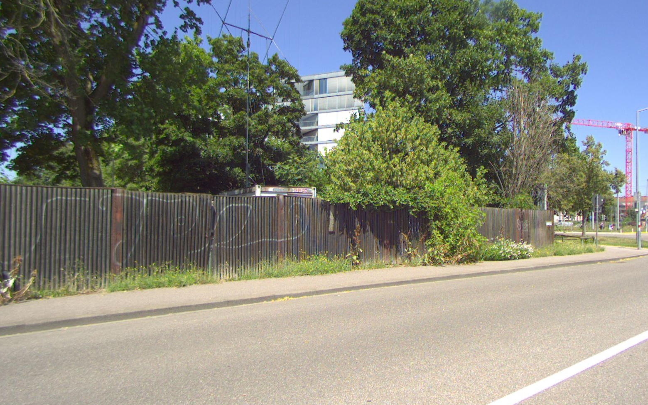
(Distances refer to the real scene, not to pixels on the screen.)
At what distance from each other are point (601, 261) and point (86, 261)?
1733cm

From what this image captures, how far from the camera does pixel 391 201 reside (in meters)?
13.1

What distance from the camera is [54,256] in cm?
812

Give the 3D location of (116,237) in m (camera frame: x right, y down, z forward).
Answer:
(-4.42, 0.73, 8.81)

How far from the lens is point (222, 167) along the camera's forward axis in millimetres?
28171

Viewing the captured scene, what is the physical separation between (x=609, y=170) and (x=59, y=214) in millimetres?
40541

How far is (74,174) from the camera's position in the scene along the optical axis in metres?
20.3

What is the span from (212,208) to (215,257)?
1.15 meters

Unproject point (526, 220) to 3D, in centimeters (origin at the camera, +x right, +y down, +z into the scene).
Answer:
(934, 78, 1867)

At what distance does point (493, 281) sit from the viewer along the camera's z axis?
10.1 m

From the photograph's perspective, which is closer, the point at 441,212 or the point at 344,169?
the point at 441,212

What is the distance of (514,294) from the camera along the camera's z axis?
8182 millimetres

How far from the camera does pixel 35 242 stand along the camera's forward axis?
26.0 feet

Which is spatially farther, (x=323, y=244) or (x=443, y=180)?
(x=443, y=180)

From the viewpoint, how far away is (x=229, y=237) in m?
10.2

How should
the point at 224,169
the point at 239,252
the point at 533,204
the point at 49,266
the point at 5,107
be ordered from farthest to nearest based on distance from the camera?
1. the point at 224,169
2. the point at 533,204
3. the point at 5,107
4. the point at 239,252
5. the point at 49,266

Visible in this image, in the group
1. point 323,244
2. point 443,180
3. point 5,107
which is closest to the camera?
point 323,244

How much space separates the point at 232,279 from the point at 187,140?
780 inches

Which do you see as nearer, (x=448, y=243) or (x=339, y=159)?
(x=448, y=243)

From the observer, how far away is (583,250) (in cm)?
1946

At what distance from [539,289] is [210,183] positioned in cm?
2644

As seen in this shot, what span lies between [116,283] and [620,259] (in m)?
18.0

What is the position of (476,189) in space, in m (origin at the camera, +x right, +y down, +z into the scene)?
(6.63, -0.56, 17.66)
